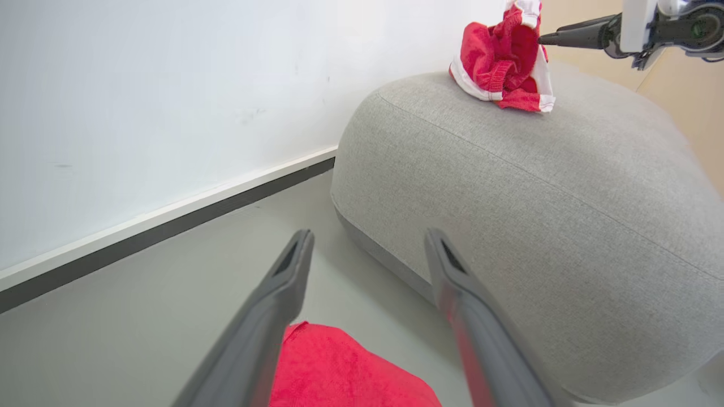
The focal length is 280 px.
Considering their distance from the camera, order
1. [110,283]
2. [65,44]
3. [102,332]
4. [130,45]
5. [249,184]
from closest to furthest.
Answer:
1. [65,44]
2. [130,45]
3. [102,332]
4. [110,283]
5. [249,184]

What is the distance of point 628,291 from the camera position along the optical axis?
0.276m

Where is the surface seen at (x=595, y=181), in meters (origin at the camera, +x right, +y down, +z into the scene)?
(0.266, -0.039, 0.305)

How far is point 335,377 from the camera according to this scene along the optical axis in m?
0.272

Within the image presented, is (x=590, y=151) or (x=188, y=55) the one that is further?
(x=188, y=55)

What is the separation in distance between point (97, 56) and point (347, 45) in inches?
17.87

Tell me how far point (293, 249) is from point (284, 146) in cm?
59.6

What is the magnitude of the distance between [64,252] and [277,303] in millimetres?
540

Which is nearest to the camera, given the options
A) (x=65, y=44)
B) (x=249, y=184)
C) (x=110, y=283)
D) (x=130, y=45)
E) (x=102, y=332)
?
(x=65, y=44)

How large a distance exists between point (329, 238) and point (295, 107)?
298 millimetres

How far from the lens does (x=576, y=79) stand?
538 millimetres

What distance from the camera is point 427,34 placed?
0.796m

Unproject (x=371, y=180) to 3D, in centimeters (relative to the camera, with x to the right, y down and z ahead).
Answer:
(1.4, -5.6, 43.8)

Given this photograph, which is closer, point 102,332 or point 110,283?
point 102,332

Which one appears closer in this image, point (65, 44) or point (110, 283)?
point (65, 44)

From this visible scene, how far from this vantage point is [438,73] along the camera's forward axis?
466 mm

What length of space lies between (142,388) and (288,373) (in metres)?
0.256

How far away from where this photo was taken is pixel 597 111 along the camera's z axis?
16.65 inches

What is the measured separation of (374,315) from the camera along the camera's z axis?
0.507 m

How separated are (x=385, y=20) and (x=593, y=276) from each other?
0.675 meters

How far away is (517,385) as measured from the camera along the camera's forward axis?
5.4 centimetres

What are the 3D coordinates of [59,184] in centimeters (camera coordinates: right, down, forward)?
(-41.8, -4.4, 35.7)

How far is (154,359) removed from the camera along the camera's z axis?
1.258 ft
